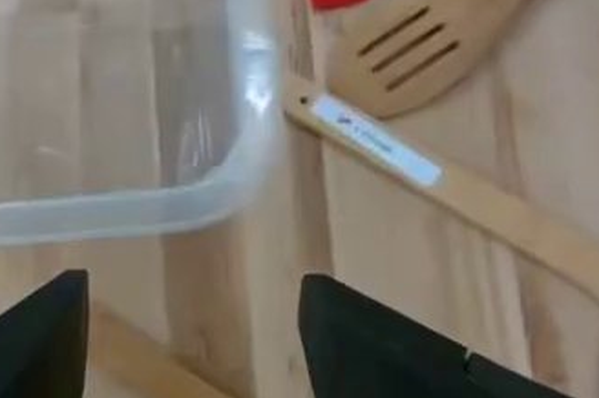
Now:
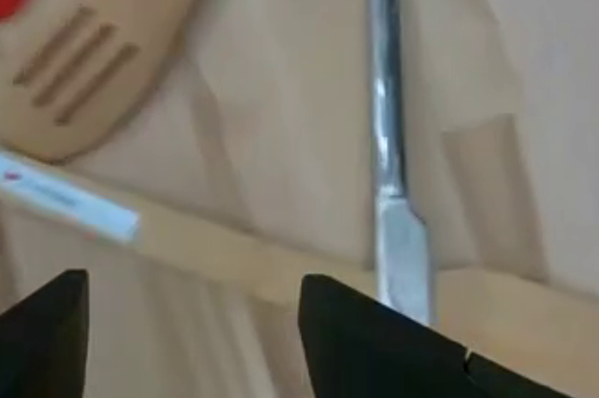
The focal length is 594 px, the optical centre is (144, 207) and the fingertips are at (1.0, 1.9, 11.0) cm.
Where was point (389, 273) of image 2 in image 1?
out of view
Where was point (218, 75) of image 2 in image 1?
[517, 78]
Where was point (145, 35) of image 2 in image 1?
[468, 37]
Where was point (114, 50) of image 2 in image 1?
[442, 43]
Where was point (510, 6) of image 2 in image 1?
out of view
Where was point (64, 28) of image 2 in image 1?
[406, 20]
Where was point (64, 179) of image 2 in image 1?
[385, 131]
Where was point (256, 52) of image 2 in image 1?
[554, 66]
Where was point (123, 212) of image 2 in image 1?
[428, 165]
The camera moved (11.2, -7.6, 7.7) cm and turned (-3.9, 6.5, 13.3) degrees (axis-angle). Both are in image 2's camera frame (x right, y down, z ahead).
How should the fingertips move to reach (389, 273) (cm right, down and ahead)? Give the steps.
In image 1: out of view, so can't triangulate
Depth by eye: about 23.8 cm
Right of the camera = (x - centre x) * depth / focal length = (389 - 144) * 23.8 / 594 = 9.8 cm
Down from the camera = (y - centre y) * depth / focal length = (273 - 207) * 23.8 / 594 = 2.6 cm
From the fingertips = (right, down, depth) - fingertips = (9.8, 2.6, 23.8) - (1.0, 1.9, 11.0) = (8.8, 0.7, 12.8) cm
Between the fingers? no
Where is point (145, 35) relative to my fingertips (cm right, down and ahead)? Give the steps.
In image 1: (468, 37)
Lens distortion: small
Corrected for the turn = (468, 37) rotated by (3.9, -6.5, -13.3) degrees = (343, -59)
Shift in x = 343 - 145 = 198 px
Pixels from centre = 343 - 144 = 199 px
Depth = (focal length * move right - pixels from centre * move ahead) / shift = (594 * 11.2 - 199 * 7.7) / 198 = (6652.8 - 1532.3) / 198 = 5120.5 / 198 = 25.9 cm
Right of the camera = (x - centre x) * depth / focal length = (145 - 144) * 25.9 / 594 = 0.0 cm
Down from the camera = (y - centre y) * depth / focal length = (35 - 207) * 25.9 / 594 = -7.5 cm
From the fingertips = (right, down, depth) - fingertips = (0.0, -7.5, 25.9) - (1.0, 1.9, 11.0) = (-1.0, -9.4, 14.9) cm
Between the fingers? no
